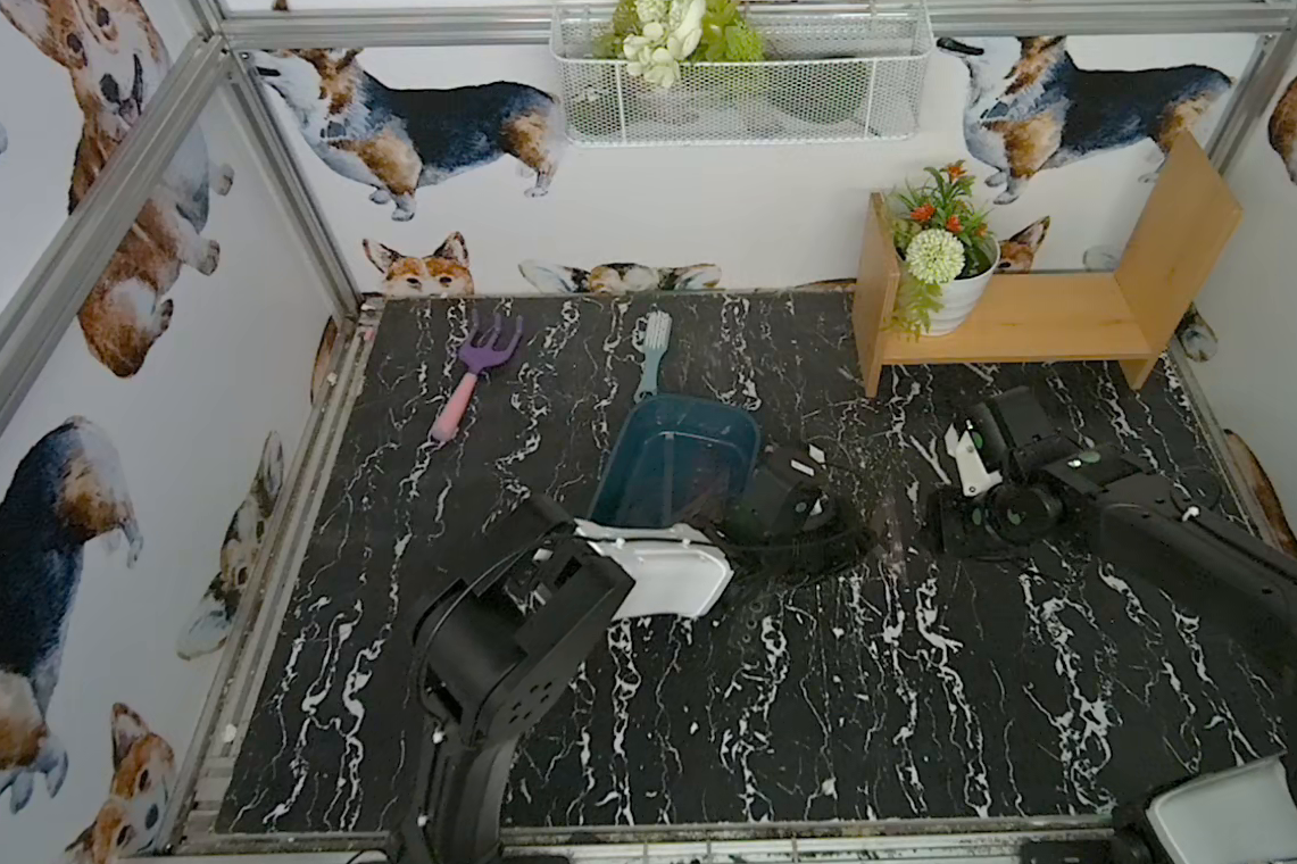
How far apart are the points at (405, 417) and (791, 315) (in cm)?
54.5
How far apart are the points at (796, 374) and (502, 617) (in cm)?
68.3
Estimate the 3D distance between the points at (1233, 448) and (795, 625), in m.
0.653
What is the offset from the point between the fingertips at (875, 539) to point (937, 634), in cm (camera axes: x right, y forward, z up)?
6.3, -1.6, -9.9
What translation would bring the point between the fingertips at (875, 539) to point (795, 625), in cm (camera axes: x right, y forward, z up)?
-8.9, -0.4, -9.3
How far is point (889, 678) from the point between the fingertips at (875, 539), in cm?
14.3
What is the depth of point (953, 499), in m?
0.811
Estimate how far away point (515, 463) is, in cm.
106.0
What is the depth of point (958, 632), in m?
0.917
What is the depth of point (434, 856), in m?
0.614
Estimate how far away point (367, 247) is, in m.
1.207
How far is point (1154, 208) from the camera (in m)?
1.078
